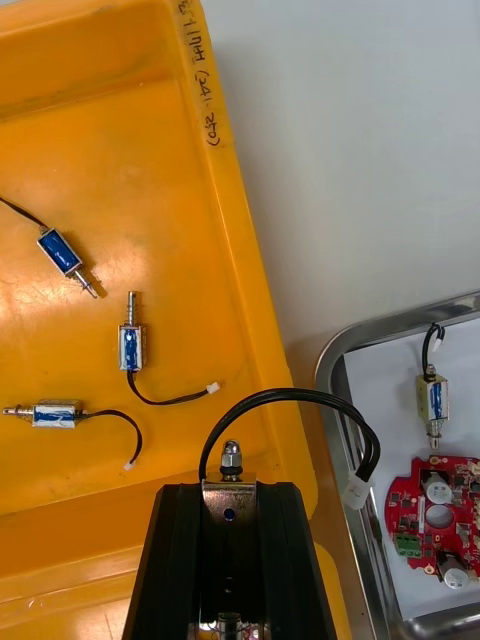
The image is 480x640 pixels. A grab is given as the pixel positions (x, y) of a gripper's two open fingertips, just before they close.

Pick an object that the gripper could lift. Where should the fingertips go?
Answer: [[54, 282], [97, 248]]

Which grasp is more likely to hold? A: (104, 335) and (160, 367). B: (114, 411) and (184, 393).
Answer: A

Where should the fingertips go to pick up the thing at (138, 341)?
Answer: [[106, 353], [163, 346]]

